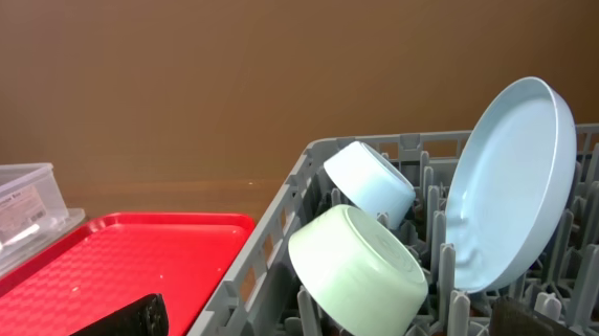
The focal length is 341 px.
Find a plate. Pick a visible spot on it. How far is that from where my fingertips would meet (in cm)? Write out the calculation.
Where the fingertips would meet: at (327, 312), depth ≈ 9.5 cm
Plate: at (516, 179), depth ≈ 30.1 cm
Forward = object depth - fingertip depth = 30.1 - 9.5 = 20.6 cm
Right of the fingertips ≈ 16.8 cm
Down from the fingertips ≈ -4.2 cm
Total distance = √(forward² + right² + down²) = √(20.6² + 16.8² + (-4.2)²) = 26.9 cm
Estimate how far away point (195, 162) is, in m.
0.680
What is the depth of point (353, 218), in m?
0.261
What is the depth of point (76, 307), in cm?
38.4
